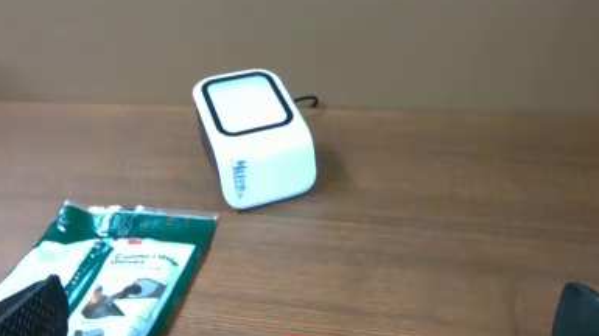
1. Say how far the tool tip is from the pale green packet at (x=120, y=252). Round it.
33 cm
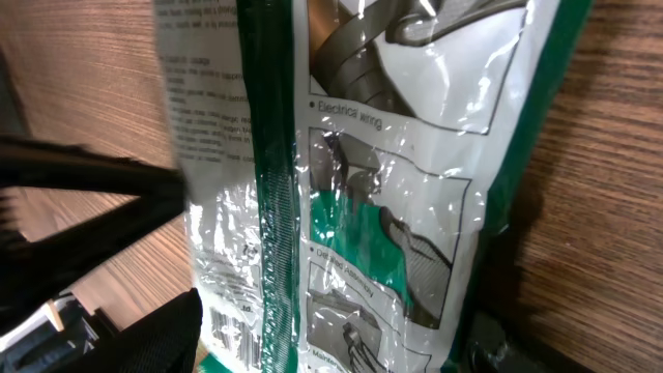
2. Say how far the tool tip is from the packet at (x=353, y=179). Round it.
4 cm
